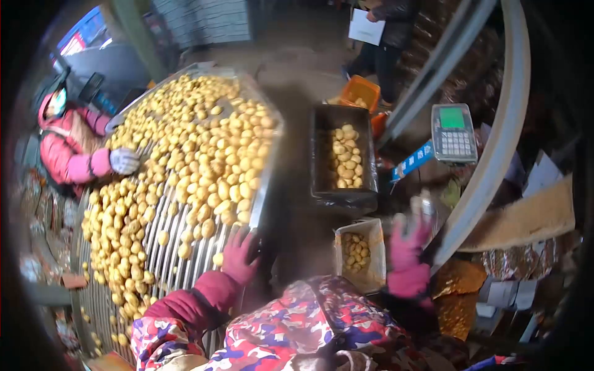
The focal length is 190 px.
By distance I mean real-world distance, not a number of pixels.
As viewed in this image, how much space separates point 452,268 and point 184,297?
63.51 inches

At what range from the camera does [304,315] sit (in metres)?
0.242

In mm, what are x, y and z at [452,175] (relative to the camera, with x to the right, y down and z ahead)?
(1328, -85, 1240)

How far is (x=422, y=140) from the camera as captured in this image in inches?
50.53

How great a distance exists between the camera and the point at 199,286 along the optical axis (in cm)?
34.6

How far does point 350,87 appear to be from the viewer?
119.8 centimetres

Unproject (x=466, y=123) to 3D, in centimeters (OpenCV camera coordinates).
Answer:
(52.3, -19.2, 39.1)

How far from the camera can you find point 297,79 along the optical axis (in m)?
2.043

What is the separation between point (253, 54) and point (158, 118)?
63.88 inches

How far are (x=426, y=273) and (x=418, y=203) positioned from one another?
0.163 meters

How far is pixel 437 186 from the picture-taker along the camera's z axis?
1.376 metres

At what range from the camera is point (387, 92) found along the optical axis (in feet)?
5.224

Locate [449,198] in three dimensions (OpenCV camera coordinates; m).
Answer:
(1.300, 0.107, 1.242)

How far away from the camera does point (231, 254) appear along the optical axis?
429mm

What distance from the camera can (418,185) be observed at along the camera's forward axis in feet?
5.004
